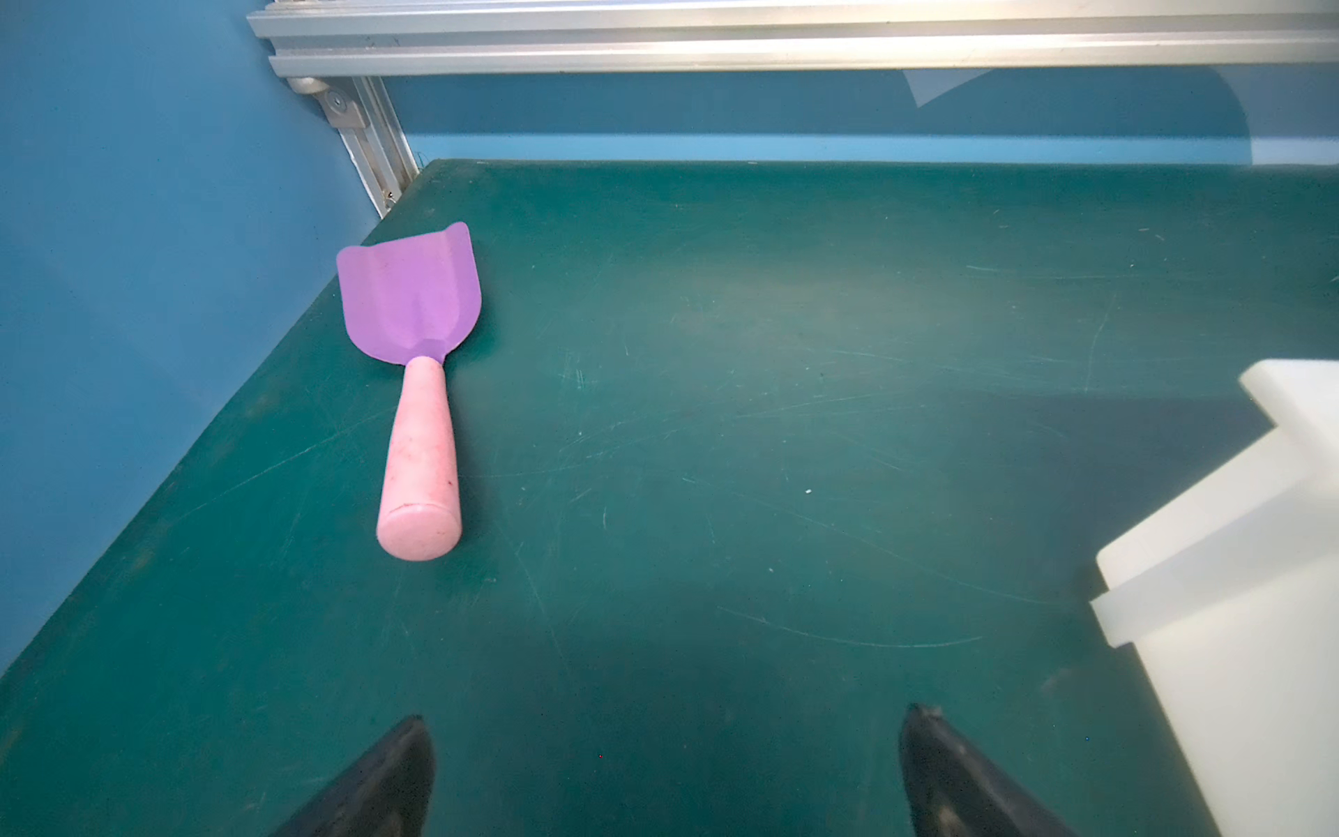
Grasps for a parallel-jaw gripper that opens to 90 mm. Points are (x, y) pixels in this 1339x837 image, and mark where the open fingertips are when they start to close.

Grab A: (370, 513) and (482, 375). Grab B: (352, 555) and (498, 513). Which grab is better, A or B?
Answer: A

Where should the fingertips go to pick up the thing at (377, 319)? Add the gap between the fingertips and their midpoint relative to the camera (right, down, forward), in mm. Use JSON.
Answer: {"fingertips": [[394, 407], [477, 385]], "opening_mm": 37, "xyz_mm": [-105, -23, 216]}

